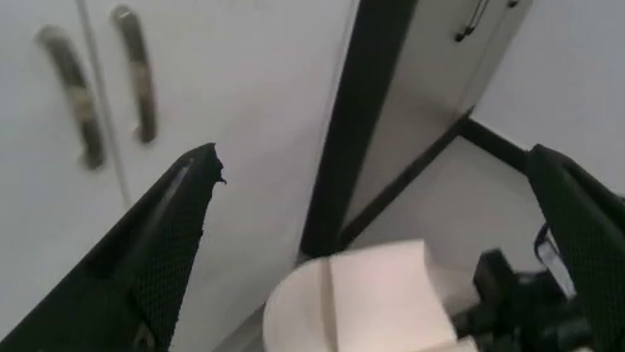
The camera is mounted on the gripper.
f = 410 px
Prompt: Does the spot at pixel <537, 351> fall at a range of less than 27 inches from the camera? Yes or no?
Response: yes

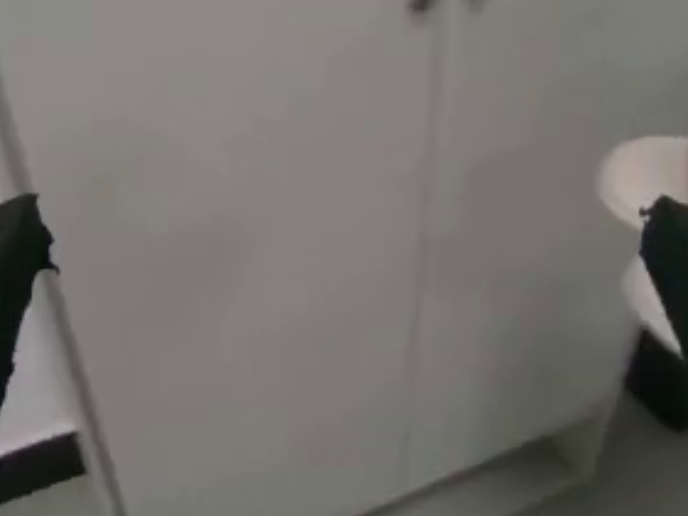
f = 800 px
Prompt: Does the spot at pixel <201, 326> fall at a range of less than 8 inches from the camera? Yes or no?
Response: no

